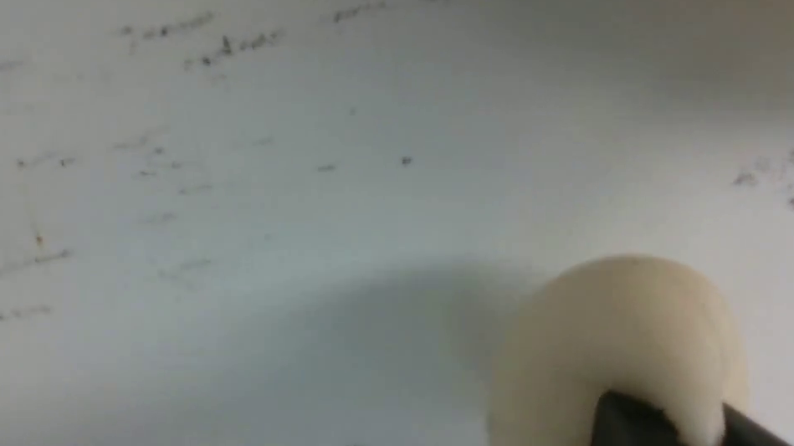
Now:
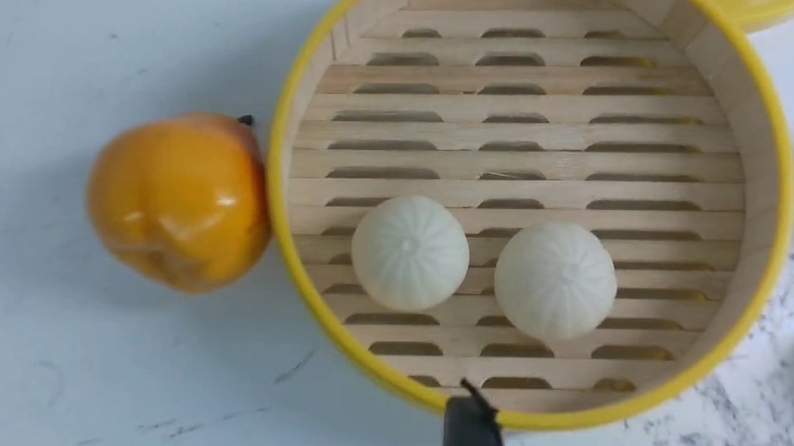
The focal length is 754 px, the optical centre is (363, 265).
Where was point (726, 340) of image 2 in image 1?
out of view
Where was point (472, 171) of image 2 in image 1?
out of view
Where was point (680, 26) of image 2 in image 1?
out of view
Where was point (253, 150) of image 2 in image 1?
out of view
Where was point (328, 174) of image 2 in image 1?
out of view
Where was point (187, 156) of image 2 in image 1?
out of view
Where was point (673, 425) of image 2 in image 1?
out of view
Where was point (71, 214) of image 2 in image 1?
out of view
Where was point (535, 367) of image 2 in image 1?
out of view
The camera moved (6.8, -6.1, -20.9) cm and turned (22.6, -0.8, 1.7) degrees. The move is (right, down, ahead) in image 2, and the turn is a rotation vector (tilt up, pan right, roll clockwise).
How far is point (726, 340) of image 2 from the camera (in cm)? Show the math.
Match in image 1: out of view, so can't triangulate
Depth by eye ≈ 30.5 cm
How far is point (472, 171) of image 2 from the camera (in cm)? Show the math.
Match in image 1: out of view, so can't triangulate
Depth by eye ≈ 35.0 cm
